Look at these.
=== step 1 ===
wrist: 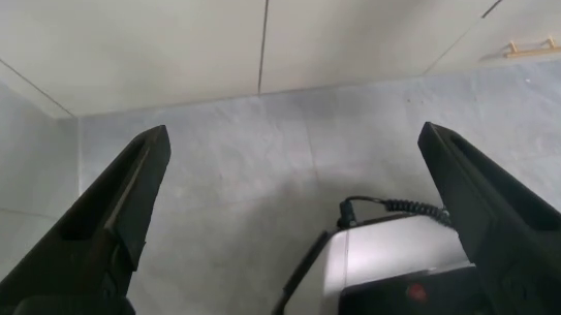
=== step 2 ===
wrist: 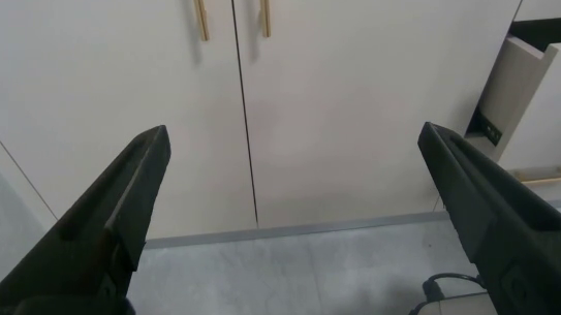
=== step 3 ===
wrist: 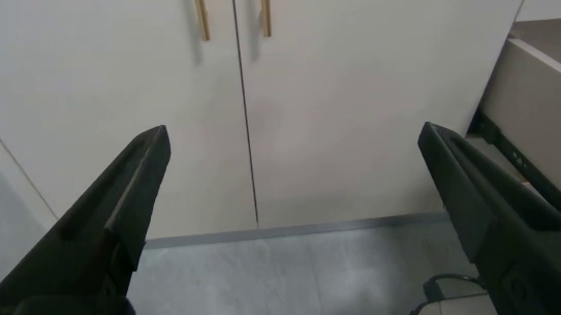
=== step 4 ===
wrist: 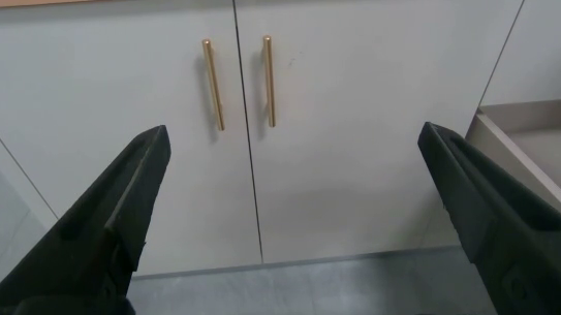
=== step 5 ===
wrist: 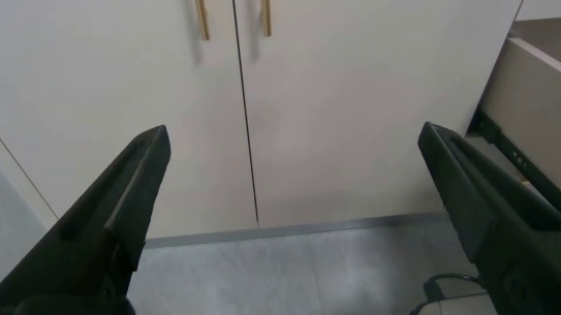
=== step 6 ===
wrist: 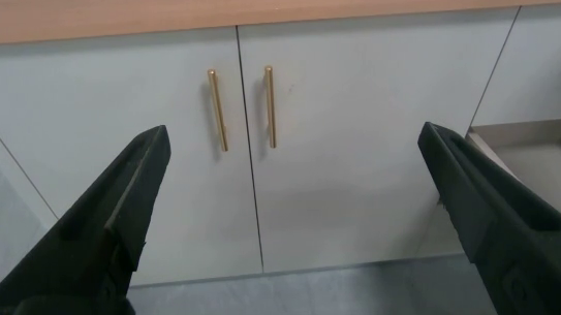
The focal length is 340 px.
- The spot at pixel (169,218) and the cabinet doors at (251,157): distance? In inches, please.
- around 9.0 inches
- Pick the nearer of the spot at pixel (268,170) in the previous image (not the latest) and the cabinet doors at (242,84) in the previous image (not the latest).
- the cabinet doors at (242,84) in the previous image (not the latest)
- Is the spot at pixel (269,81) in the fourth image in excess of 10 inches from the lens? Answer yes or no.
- yes
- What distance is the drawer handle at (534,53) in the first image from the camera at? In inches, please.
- around 30.8 inches
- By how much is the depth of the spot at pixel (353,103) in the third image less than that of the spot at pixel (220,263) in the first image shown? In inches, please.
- 7.6 inches
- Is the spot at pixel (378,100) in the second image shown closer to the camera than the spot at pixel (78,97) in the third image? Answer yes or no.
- no
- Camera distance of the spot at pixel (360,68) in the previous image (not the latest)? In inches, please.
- around 20.4 inches
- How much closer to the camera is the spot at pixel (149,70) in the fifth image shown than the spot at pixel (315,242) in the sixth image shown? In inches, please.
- 13.4 inches
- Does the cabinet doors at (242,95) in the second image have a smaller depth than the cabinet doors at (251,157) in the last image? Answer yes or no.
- yes
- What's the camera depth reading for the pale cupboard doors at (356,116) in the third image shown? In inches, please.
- around 22.7 inches
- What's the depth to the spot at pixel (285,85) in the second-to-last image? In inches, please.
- around 20.5 inches
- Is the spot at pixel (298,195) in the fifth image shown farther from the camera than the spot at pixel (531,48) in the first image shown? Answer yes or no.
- no
